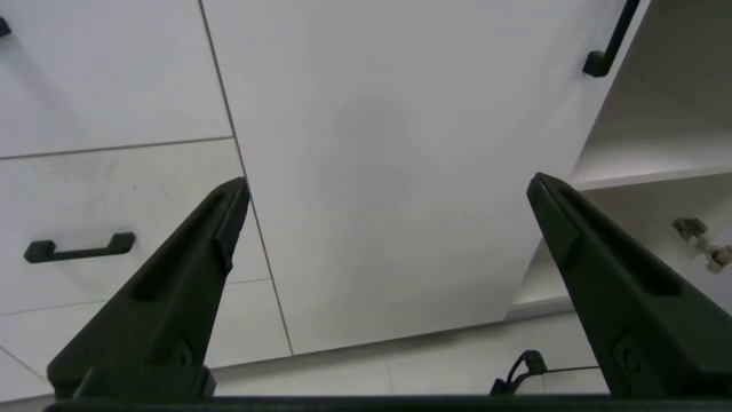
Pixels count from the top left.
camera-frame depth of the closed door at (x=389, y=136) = 38.3 centimeters
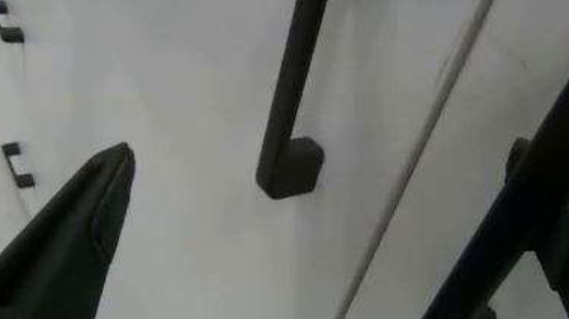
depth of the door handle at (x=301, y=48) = 13.9 centimeters
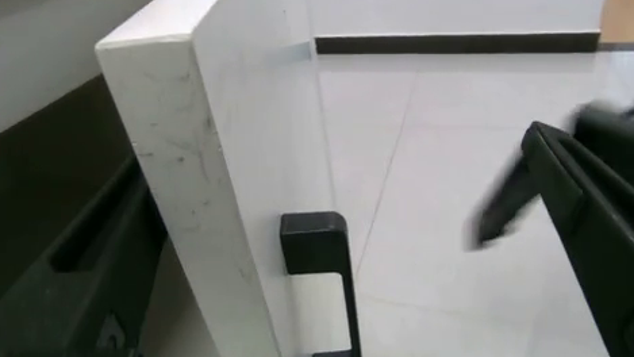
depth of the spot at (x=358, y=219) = 107.3 centimeters
